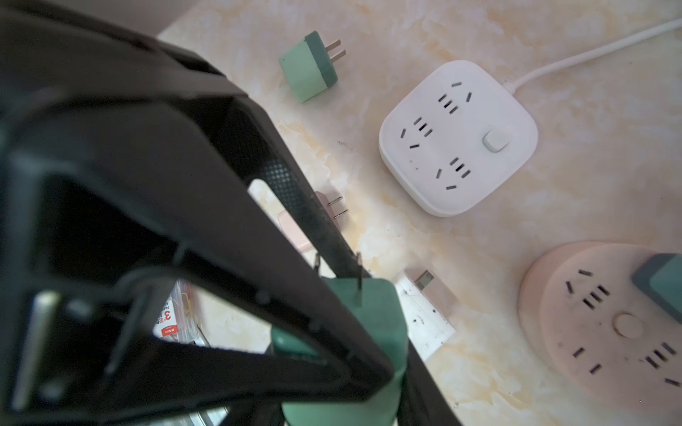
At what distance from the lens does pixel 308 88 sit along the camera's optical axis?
0.231 m

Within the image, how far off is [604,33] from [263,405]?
330 mm

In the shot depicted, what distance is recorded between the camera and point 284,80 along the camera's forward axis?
25.5cm

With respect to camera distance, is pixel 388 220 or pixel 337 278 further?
pixel 388 220

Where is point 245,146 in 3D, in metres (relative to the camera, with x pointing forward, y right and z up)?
(0.076, -0.030, 0.020)

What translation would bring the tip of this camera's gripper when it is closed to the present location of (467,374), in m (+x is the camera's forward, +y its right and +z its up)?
(0.105, 0.109, -0.076)

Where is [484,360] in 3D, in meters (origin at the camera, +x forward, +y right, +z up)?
(0.197, 0.121, -0.114)

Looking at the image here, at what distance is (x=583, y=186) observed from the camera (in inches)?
7.52

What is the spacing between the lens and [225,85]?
0.073 metres

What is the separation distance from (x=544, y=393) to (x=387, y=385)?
0.694 ft

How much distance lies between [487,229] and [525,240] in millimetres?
29

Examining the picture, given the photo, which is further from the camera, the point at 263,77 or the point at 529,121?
the point at 263,77

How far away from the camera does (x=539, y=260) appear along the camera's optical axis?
191 millimetres

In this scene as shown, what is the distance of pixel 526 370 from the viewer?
0.625 ft

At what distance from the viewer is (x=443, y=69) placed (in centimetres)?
19.2

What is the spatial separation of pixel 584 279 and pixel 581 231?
0.047 m

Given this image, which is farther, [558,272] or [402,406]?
[558,272]

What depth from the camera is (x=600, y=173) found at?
0.189m

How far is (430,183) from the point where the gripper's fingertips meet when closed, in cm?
13.9

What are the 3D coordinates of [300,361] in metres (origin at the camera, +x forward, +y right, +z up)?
(0.065, -0.010, -0.038)

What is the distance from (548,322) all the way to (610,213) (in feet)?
0.327

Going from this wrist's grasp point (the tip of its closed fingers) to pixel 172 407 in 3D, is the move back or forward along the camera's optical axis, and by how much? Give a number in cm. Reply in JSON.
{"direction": "back", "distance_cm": 4.3}

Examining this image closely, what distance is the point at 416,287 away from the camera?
18.6cm

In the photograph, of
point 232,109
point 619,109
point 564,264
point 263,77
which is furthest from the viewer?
point 263,77

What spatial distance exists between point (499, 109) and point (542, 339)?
0.158 metres

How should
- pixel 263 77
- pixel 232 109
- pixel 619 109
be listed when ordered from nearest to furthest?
pixel 232 109 → pixel 619 109 → pixel 263 77

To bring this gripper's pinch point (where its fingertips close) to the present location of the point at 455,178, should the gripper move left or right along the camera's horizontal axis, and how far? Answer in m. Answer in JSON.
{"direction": "right", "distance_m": 0.091}
